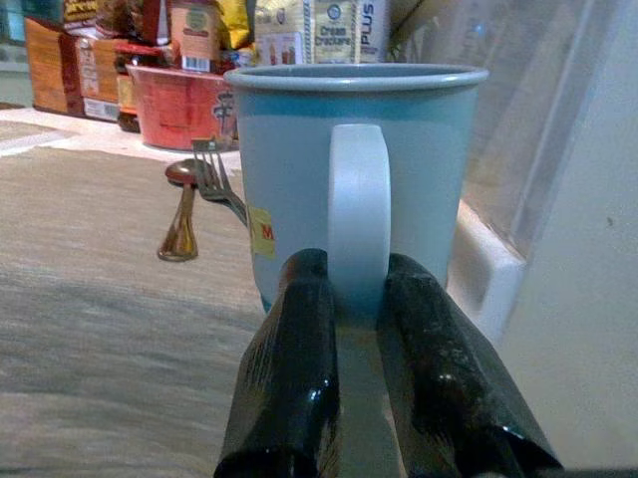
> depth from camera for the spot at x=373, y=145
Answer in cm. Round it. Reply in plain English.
The spot at x=373, y=145 lies at roughly 9 centimeters from the camera.
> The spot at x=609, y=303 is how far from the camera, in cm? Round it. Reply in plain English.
The range from the camera to the spot at x=609, y=303 is 15 centimeters.
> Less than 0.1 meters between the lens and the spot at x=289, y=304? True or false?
true
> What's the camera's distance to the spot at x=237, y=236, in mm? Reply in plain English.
The spot at x=237, y=236 lies at roughly 235 millimeters from the camera.
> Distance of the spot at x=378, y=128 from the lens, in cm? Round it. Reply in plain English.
The estimated depth of the spot at x=378, y=128 from the camera is 10 centimeters.
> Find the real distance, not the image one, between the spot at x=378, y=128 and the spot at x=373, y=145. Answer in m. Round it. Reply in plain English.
In the real scene, the spot at x=378, y=128 and the spot at x=373, y=145 are separated by 0.01 meters, point to point.
